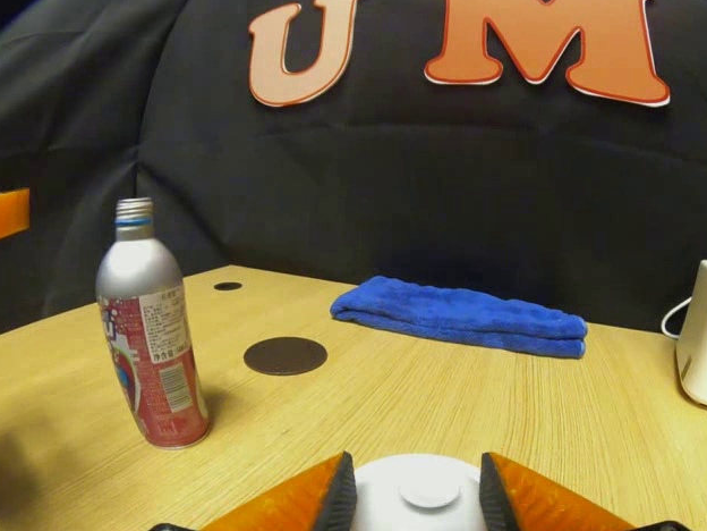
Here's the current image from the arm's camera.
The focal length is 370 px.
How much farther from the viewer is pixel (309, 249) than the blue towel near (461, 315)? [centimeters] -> 28.4
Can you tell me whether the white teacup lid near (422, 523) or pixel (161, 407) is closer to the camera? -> white teacup lid near (422, 523)
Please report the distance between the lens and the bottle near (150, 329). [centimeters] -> 21.2
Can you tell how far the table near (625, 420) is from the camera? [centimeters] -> 25.1
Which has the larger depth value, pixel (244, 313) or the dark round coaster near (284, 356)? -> pixel (244, 313)
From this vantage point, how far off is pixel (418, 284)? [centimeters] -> 67.1
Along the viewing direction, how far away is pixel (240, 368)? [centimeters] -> 39.5
